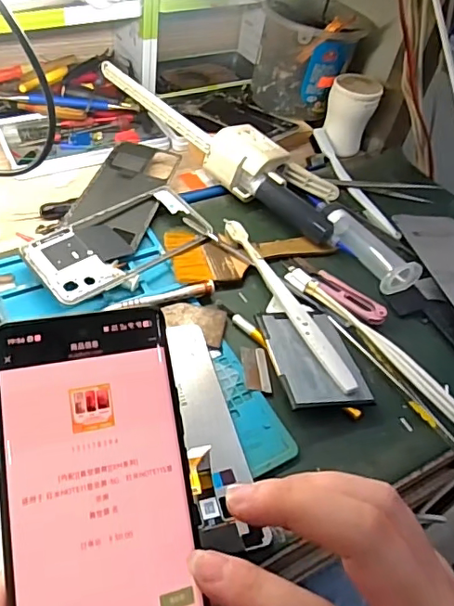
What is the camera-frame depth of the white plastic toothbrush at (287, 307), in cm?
43.3
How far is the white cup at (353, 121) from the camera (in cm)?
60.5
